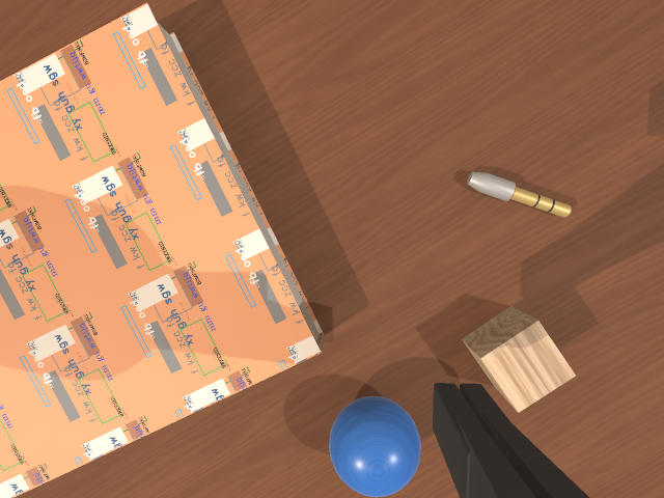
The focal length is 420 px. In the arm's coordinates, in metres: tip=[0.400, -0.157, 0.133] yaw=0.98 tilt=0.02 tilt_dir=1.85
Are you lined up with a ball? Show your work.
Ball: pixel (375, 446)
Where the gripper would land: (422, 349)
Error right in the picture ≈ -0.027 m
Error up in the picture ≈ -0.029 m
Picture right, in the arm's axes = (cos(yaw), sin(yaw)) = (cos(0.98), sin(0.98)) = (0.557, 0.830)
Picture up, in the arm's axes = (-sin(yaw), cos(yaw)) = (-0.830, 0.557)
Move = error right × picture right + error up × picture up = -0.027 × (0.557, 0.830) + (-0.029) × (-0.830, 0.557) = (0.009, -0.039) m
Goal = tip + move = (0.400, -0.157) + (0.009, -0.039) = (0.409, -0.196) m
Length of the move = √(0.009² + (-0.039)²) = 0.040 m
Lined up (within 0.02 m)? 0.040 ≥ 0.02, so no
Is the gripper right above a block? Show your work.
Block: pixel (519, 357)
Where the gripper would land: (422, 349)
Error right in the picture ≈ 0.037 m
Error up in the picture ≈ 0.006 m
Picture right, in the arm's axes = (cos(yaw), sin(yaw)) = (cos(0.98), sin(0.98)) = (0.557, 0.830)
Picture up, in the arm's axes = (-sin(yaw), cos(yaw)) = (-0.830, 0.557)
Move = error right × picture right + error up × picture up = 0.037 × (0.557, 0.830) + 0.006 × (-0.830, 0.557) = (0.016, 0.034) m
Goal = tip + move = (0.400, -0.157) + (0.016, 0.034) = (0.416, -0.123) m
Length of the move = √(0.016² + 0.034²) = 0.038 m
Lined up (within 0.02 m)? 0.038 ≥ 0.02, so no
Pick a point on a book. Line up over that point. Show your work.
Book: pixel (127, 255)
Where the gripper would land: (422, 349)
Error right in the picture ≈ -0.136 m
Error up in the picture ≈ 0.051 m
Picture right, in the arm's axes = (cos(yaw), sin(yaw)) = (cos(0.98), sin(0.98)) = (0.557, 0.830)
Picture up, in the arm's axes = (-sin(yaw), cos(yaw)) = (-0.830, 0.557)
Move = error right × picture right + error up × picture up = -0.136 × (0.557, 0.830) + 0.051 × (-0.830, 0.557) = (-0.118, -0.084) m
Goal = tip + move = (0.400, -0.157) + (-0.118, -0.084) = (0.282, -0.241) m
Length of the move = √((-0.118)² + (-0.084)²) = 0.145 m
Lined up already (within 0.02 m)? 0.145 ≥ 0.02, so no
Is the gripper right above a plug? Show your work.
Plug: pixel (515, 193)
Where the gripper would land: (422, 349)
Error right in the picture ≈ 0.041 m
Error up in the picture ≈ 0.079 m
Picture right, in the arm's axes = (cos(yaw), sin(yaw)) = (cos(0.98), sin(0.98)) = (0.557, 0.830)
Picture up, in the arm's axes = (-sin(yaw), cos(yaw)) = (-0.830, 0.557)
Move = error right × picture right + error up × picture up = 0.041 × (0.557, 0.830) + 0.079 × (-0.830, 0.557) = (-0.043, 0.078) m
Goal = tip + move = (0.400, -0.157) + (-0.043, 0.078) = (0.357, -0.079) m
Length of the move = √((-0.043)² + 0.078²) = 0.089 m
Lined up (within 0.02 m)? 0.089 ≥ 0.02, so no
